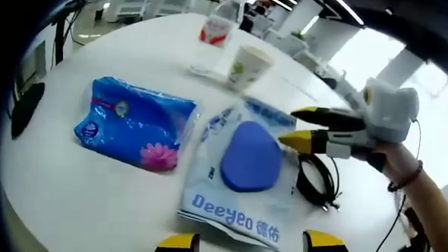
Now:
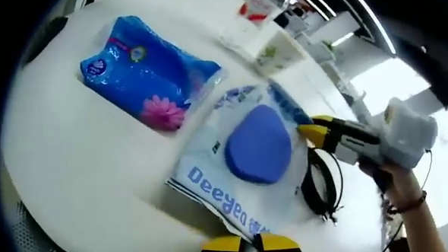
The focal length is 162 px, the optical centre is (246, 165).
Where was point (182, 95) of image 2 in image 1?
[170, 136]
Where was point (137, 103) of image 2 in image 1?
[135, 154]
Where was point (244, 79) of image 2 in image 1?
[221, 104]
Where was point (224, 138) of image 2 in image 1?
[217, 163]
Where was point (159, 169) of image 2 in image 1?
[168, 204]
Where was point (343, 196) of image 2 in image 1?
[340, 182]
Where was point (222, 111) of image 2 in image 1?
[209, 140]
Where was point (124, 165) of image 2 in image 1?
[139, 208]
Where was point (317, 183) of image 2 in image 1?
[311, 178]
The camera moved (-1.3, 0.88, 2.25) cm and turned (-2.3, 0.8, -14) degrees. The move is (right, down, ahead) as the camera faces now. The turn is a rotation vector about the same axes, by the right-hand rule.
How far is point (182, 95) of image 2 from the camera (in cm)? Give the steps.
Same point in image 1: (170, 136)
Lens distortion: too large to triangulate
Estimated depth ≈ 11.9 cm
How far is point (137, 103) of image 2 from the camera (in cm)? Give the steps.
Same point in image 1: (135, 154)
Lens distortion: too large to triangulate
Estimated depth ≈ 9.9 cm
